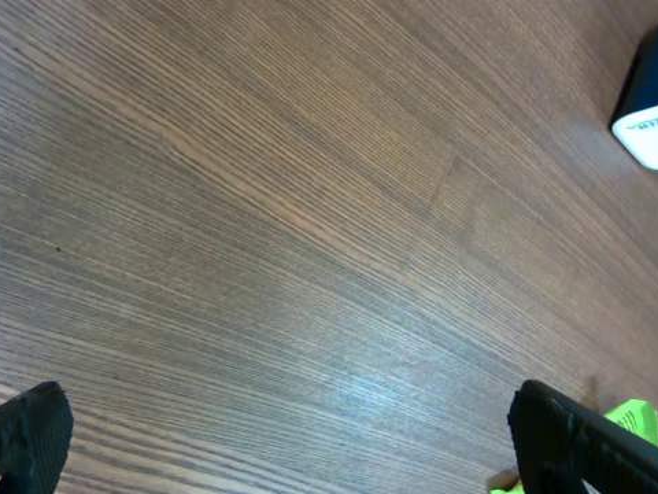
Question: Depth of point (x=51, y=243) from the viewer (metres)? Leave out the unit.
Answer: 0.182

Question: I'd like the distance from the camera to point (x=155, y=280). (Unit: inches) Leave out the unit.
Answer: 8.1

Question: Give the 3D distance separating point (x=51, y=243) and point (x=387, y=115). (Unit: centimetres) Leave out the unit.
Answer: 19.2

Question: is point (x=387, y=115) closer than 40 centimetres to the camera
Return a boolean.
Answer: true

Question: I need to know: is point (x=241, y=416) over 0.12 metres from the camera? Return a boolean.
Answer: true

